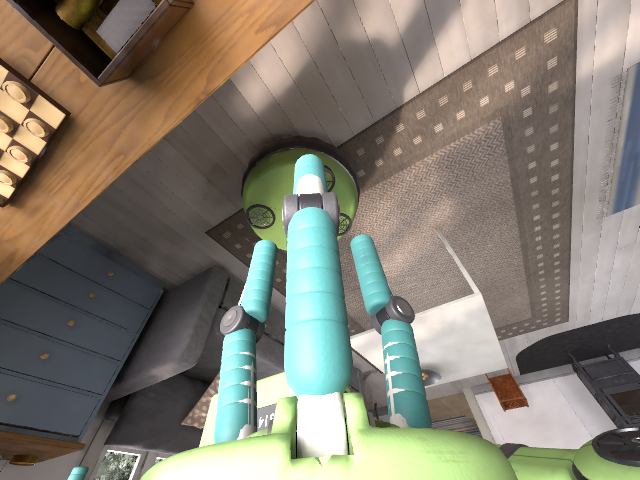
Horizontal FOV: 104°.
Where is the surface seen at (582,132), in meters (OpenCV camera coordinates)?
(1.254, -0.513, 1.191)

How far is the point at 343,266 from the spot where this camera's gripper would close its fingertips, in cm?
161.7

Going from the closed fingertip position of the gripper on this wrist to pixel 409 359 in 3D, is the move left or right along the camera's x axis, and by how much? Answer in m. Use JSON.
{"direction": "right", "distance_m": 0.038}

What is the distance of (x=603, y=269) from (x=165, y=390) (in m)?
3.190

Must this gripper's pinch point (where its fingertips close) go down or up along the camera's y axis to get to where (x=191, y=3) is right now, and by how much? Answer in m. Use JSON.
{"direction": "up", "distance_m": 0.311}

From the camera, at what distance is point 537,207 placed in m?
1.462

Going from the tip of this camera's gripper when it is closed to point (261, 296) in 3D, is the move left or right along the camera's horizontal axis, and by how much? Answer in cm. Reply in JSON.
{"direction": "left", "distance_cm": 2.4}

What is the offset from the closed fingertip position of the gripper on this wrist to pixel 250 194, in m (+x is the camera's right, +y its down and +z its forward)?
(-0.297, -0.194, 0.947)

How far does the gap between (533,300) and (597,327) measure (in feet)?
3.386

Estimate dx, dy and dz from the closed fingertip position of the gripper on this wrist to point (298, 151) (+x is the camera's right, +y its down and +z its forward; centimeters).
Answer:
(-8.4, -35.8, 88.4)

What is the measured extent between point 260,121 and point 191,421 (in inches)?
72.15

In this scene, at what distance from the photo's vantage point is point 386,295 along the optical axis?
0.116 m

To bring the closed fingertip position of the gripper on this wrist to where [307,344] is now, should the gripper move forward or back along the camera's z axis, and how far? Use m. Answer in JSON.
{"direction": "back", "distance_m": 0.086}

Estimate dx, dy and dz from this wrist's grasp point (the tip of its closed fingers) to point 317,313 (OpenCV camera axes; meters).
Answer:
(0.003, 0.017, -0.083)

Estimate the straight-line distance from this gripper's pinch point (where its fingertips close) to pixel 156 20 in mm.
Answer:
364

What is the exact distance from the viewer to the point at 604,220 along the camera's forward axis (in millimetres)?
1551

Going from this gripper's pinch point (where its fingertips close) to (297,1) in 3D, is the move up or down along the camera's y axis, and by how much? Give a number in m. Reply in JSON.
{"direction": "up", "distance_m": 0.325}

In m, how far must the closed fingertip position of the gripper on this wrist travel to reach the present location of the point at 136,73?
0.460

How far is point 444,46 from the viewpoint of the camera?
0.959 meters

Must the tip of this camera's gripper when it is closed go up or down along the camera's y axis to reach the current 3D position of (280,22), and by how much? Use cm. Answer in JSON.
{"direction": "up", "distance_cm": 30.8}
